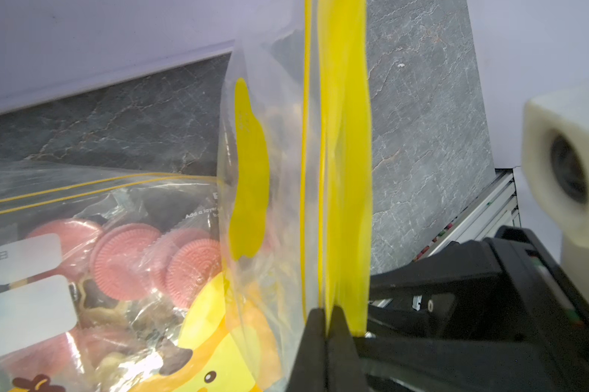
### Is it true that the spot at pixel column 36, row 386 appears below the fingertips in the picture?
yes

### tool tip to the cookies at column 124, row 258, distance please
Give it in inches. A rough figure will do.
5 inches

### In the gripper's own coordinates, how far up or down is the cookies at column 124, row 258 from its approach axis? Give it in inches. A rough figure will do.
down: 1 inch

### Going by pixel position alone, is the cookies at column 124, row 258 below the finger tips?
no

